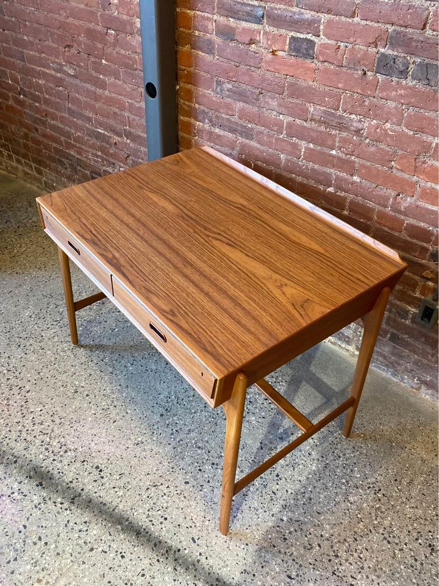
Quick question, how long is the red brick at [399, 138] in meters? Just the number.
0.20
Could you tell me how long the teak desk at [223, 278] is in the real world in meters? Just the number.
0.99
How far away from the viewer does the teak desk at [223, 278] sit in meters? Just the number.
1.97
